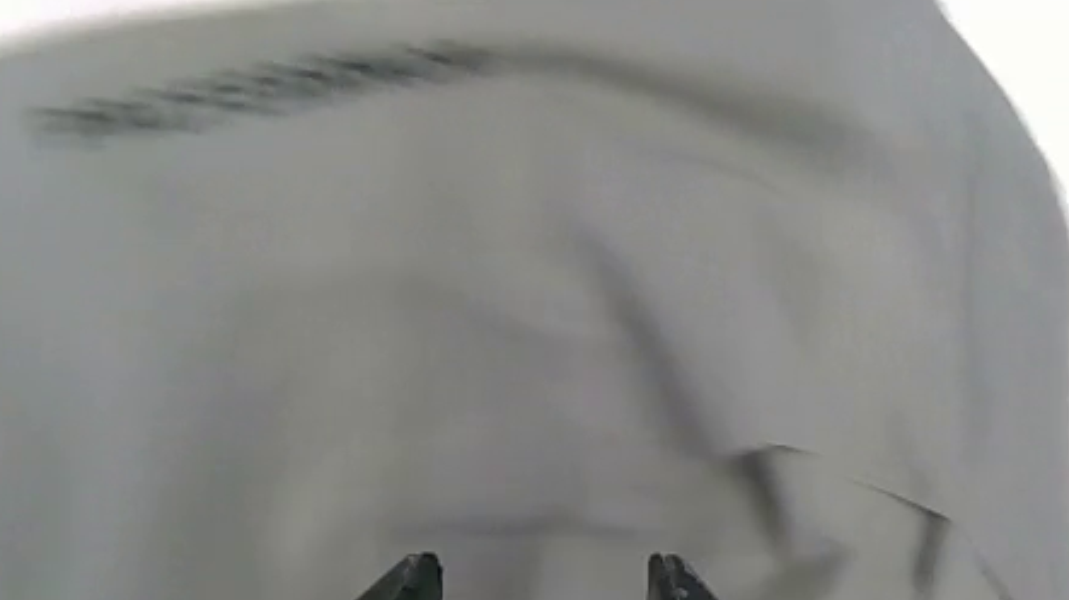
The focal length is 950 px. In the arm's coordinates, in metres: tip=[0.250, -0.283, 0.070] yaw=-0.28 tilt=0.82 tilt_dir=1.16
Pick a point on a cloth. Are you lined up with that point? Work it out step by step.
Cloth: pixel (538, 284)
Where the gripper would land if it went straight down: (522, 520)
Gap right in the picture ~ 0.003 m
Gap up in the picture ~ 0.050 m
Picture right, in the arm's axes = (cos(yaw), sin(yaw)) = (cos(-0.28), sin(-0.28)) = (0.961, -0.276)
Picture up, in the arm's axes = (-sin(yaw), cos(yaw)) = (0.276, 0.961)
Move = gap right * picture right + gap up * picture up = 0.003 * (0.961, -0.276) + 0.050 * (0.276, 0.961) = (0.017, 0.047) m
Goal = tip + move = (0.250, -0.283) + (0.017, 0.047) = (0.267, -0.236) m
Length of the move = sqrt(0.017**2 + 0.047**2) = 0.050 m
Lined up (within 0.02 m)? 0.050 >= 0.02, so no
